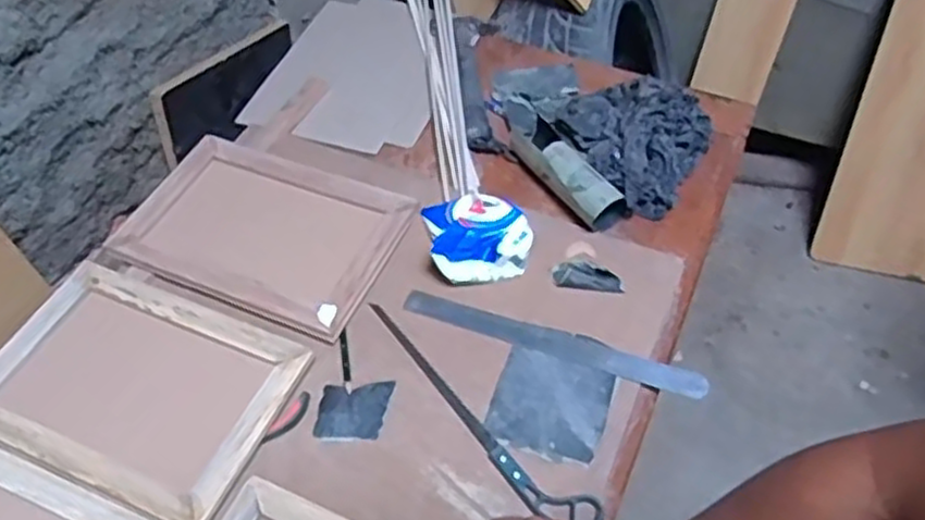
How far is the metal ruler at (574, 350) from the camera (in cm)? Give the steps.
Endpoints: (407, 296), (708, 390)
Real size ≈ 33.0 cm
Size in the image = sqrt((708 - 407)^2 + (390 - 296)^2) = 315 px
Focal length ≈ 780 px
Distance from the camera = focal length * real size / size in the image = 780 * 33.0 / 315 = 81.7 cm
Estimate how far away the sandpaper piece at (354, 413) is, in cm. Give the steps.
Endpoints: (313, 435), (395, 382)
Real size ≈ 9.6 cm
Size in the image = sqrt((395 - 313)^2 + (435 - 382)^2) = 98 px
Distance from the camera = focal length * real size / size in the image = 780 * 9.6 / 98 = 76.4 cm
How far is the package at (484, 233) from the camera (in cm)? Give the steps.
Endpoints: (429, 234), (533, 234)
Real size ≈ 11.8 cm
Size in the image = 533 - 429 = 104 px
Distance from the camera = focal length * real size / size in the image = 780 * 11.8 / 104 = 88.5 cm
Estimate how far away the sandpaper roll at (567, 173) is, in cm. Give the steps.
Endpoints: (507, 117), (615, 222)
Real size ≈ 18.2 cm
Size in the image = sqrt((615 - 507)^2 + (222 - 117)^2) = 151 px
Distance from the camera = focal length * real size / size in the image = 780 * 18.2 / 151 = 94.0 cm
